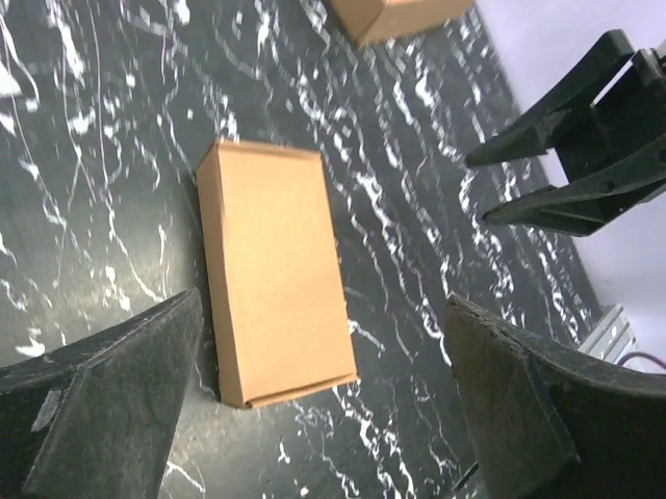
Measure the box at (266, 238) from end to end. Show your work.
Real span ≈ 18.2 cm
Edges: (252, 143), (291, 398)
Span in pixels = √((291 − 252)² + (398 − 143)²) = 258 px
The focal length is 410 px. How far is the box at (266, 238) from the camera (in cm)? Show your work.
Depth = focal length × real span ÷ span in pixels = 410 × 18.2 ÷ 258 = 28.9 cm
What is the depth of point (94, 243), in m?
0.274
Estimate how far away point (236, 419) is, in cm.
29.9
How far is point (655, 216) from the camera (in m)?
0.618
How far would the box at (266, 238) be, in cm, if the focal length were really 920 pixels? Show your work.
Depth = focal length × real span ÷ span in pixels = 920 × 18.2 ÷ 258 = 64.9 cm
